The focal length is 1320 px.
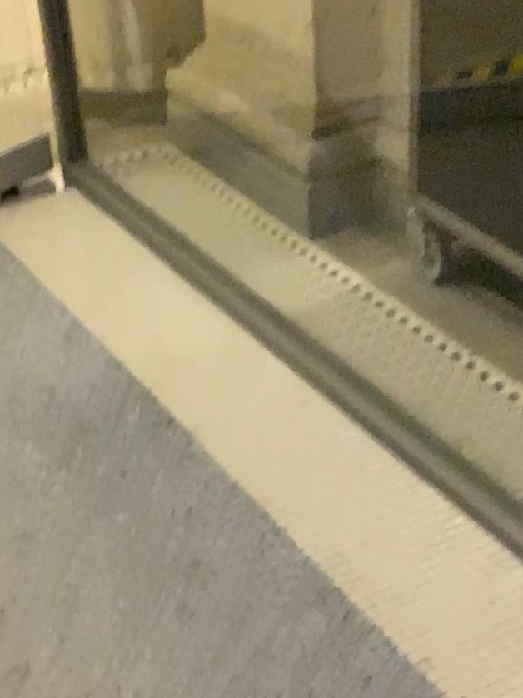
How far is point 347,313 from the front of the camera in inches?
102

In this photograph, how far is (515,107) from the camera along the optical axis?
2.27 meters

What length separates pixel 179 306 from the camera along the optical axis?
8.70ft

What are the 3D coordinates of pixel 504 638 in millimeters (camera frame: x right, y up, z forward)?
(338, -403, 1836)

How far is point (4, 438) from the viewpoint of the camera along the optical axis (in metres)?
2.30

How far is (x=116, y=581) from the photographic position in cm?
197

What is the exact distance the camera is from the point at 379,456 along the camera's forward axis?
2194 mm

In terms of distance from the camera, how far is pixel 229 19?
10.7 feet

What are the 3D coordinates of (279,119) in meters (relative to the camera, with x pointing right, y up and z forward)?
(0.04, 0.53, 3.09)

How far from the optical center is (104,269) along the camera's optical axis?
2.82 m

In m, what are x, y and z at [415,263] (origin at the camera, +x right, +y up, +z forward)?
(0.33, 0.18, 2.81)

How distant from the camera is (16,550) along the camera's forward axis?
2.04 meters
